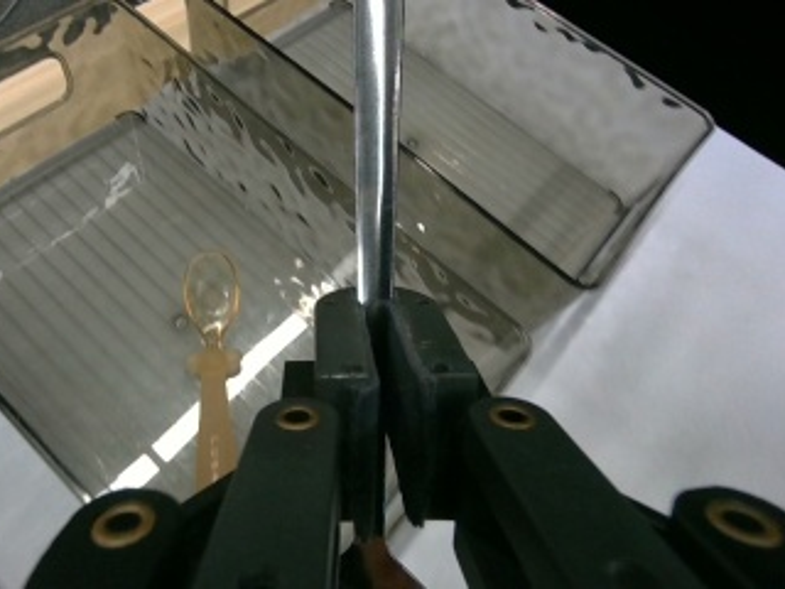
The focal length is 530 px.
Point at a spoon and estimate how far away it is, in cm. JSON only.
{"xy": [212, 276], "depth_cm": 28.3}
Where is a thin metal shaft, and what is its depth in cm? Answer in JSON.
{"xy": [376, 281], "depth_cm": 8.9}
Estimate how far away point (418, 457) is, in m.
0.075
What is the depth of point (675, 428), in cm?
28.6
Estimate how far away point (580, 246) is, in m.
0.329
